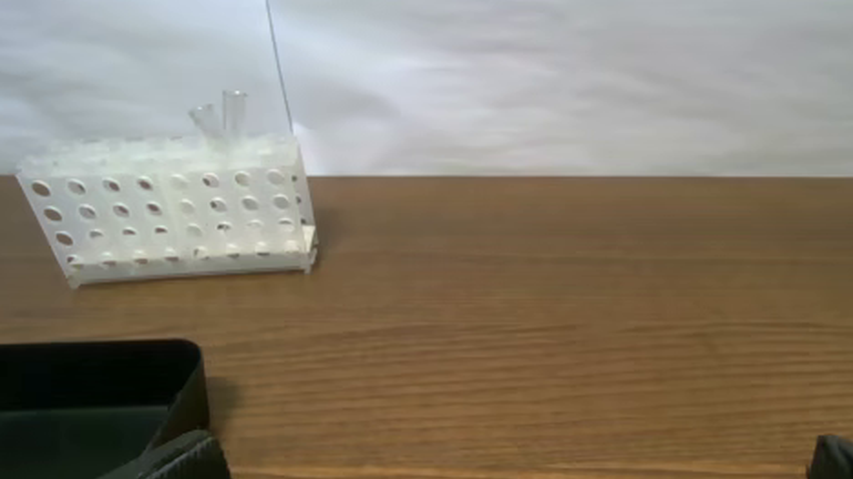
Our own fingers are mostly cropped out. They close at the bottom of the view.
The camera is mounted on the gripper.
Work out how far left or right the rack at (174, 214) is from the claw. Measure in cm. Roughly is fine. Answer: left by 26
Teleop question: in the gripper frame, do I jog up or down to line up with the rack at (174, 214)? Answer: down
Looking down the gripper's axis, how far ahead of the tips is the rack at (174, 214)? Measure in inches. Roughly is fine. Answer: 13
